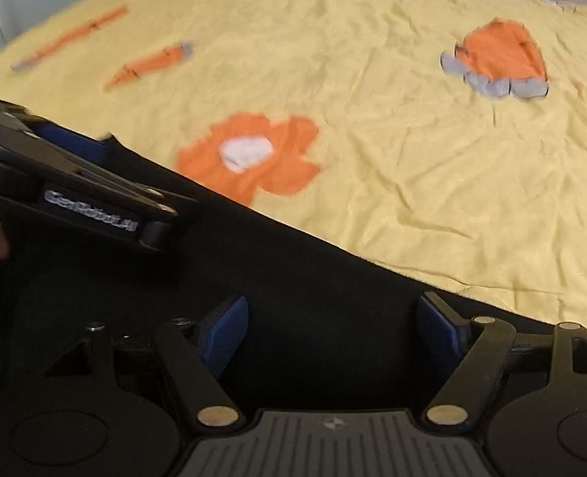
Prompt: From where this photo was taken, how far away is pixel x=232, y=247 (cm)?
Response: Approximately 16.9 cm.

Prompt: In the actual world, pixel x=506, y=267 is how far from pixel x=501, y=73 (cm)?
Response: roughly 20.1 cm

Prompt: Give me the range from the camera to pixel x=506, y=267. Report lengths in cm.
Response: Maybe 16.6 cm.

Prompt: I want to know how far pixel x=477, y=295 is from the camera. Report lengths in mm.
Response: The camera is 160 mm from pixel x=477, y=295.

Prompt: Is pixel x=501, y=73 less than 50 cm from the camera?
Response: yes

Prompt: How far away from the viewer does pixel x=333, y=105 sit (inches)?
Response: Close to 10.2 in.

